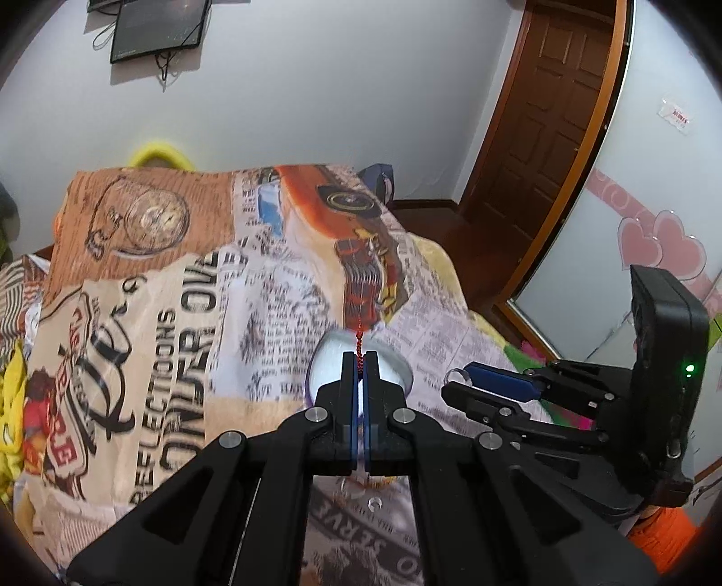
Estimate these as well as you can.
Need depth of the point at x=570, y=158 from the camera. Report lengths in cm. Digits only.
118.6
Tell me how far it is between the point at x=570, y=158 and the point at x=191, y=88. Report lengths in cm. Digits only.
202.7
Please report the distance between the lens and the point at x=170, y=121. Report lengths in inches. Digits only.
31.7
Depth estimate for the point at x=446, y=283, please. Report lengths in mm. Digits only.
532
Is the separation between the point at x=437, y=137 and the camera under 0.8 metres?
no
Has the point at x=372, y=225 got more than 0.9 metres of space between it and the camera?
no
